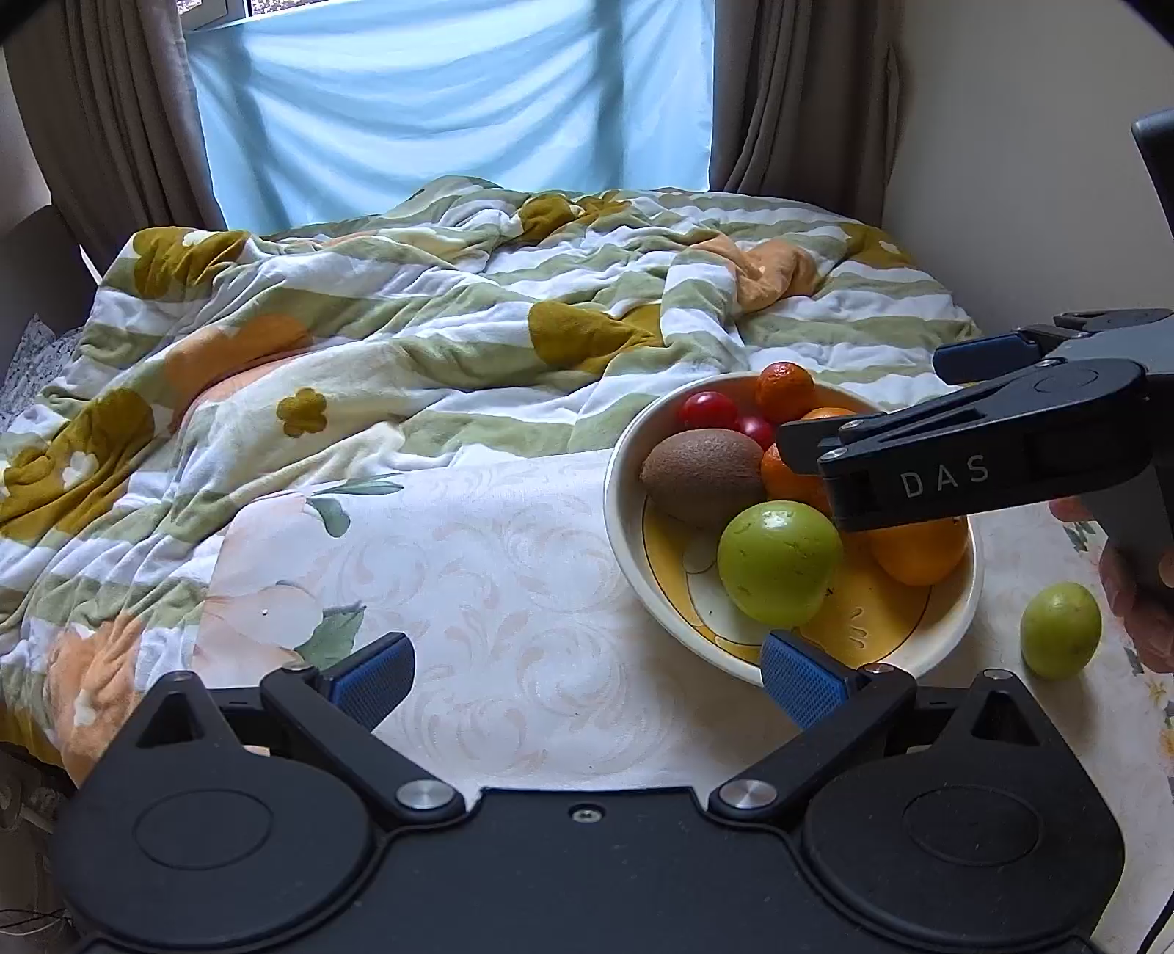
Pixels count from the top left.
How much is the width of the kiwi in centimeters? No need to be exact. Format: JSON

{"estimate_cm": 6}

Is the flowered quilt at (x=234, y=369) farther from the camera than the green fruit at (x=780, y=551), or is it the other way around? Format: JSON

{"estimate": "flowered quilt"}

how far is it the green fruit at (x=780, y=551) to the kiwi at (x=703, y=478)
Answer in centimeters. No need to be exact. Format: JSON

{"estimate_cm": 6}

